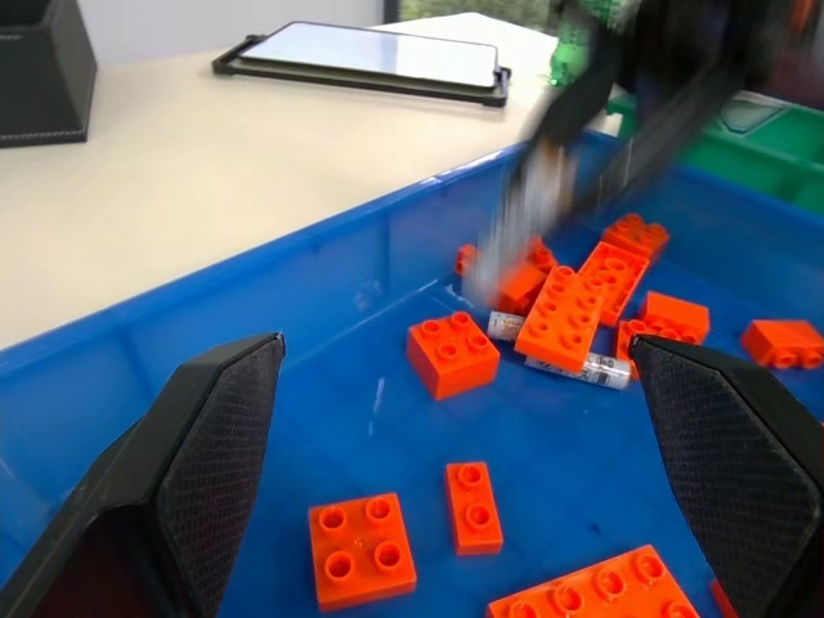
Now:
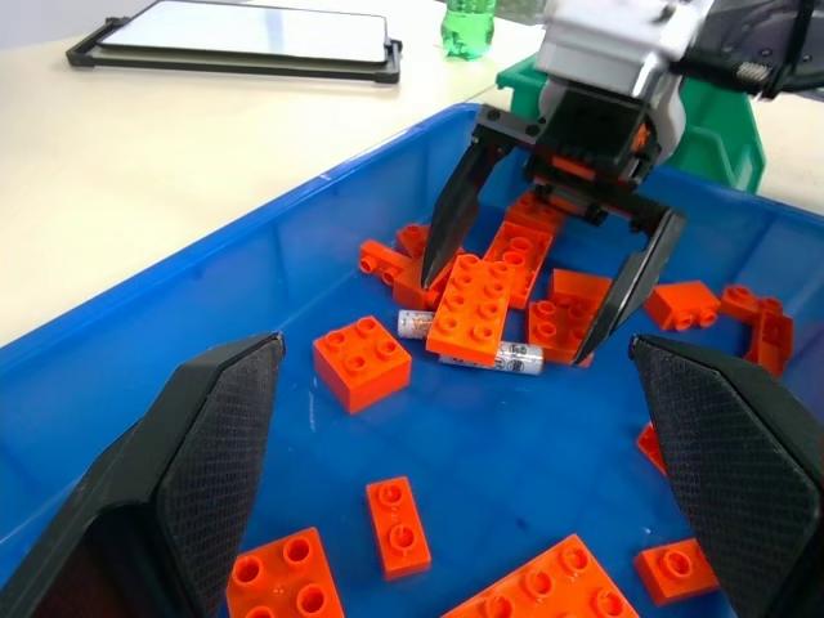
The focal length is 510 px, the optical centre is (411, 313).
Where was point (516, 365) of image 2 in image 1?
[602, 377]
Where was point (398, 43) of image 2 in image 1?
[507, 70]
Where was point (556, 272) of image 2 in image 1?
[650, 294]
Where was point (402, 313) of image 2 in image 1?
[493, 314]
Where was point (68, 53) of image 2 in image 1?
[213, 63]
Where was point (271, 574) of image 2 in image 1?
[352, 527]
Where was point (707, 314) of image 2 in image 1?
[811, 356]
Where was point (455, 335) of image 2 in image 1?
[544, 338]
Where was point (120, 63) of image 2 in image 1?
[255, 74]
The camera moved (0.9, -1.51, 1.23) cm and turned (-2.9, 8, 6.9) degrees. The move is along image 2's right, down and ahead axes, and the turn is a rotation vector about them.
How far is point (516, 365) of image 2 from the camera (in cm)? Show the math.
In image 1: (602, 377)
Lens distortion: small
Without the rotation = (602, 377) rotated by (2.9, -8, -6.9) degrees = (528, 331)
Parallax in y = 331 - 365 = -34 px
Pixels from centre = 331 - 313 = 18 px
Depth = (focal length * move down - pixels from centre * move ahead) / parallax = (510 * (-1.51) - 18 * 1.23) / (-34) = (-770.1 - 22.14) / (-34) = -792.24 / (-34) = 23.3 cm
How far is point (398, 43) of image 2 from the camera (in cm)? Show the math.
In image 1: (507, 70)
Lens distortion: small
Without the rotation = (507, 70) rotated by (2.9, -8, -6.9) degrees = (405, 35)
Parallax in y = 35 - 43 = -8 px, too small to triangulate
Depth by eye ~ 56.9 cm
